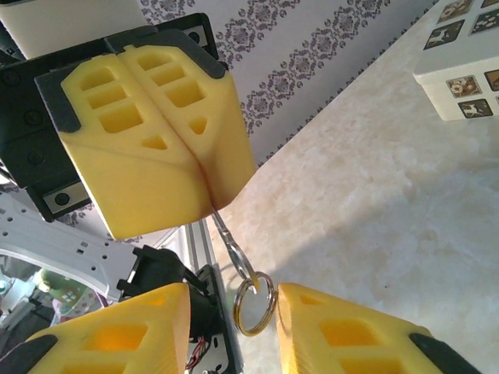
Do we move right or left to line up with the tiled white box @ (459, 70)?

right

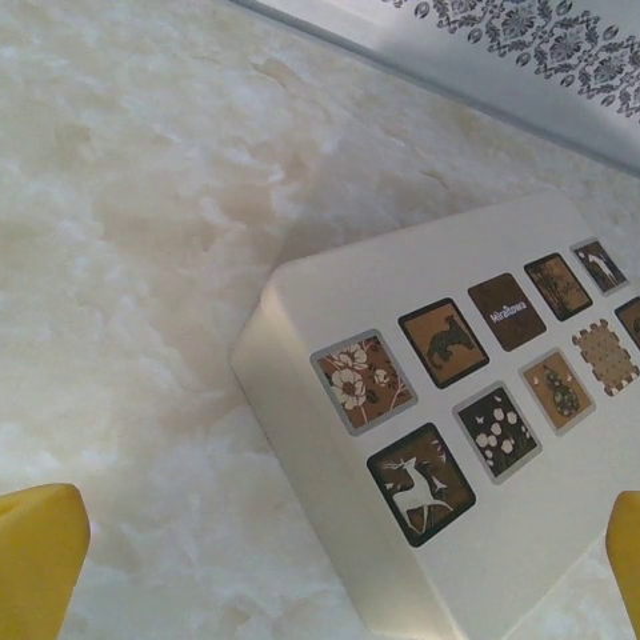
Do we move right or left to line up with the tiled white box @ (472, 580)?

right

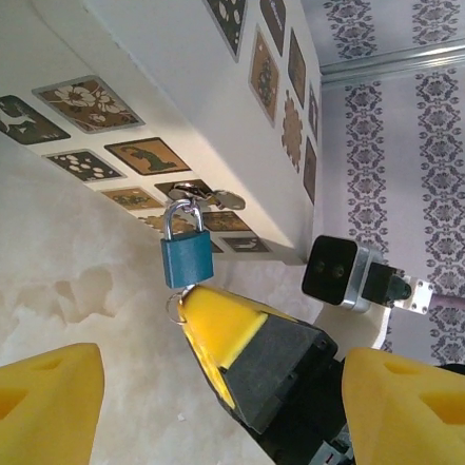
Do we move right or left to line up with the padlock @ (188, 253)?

left

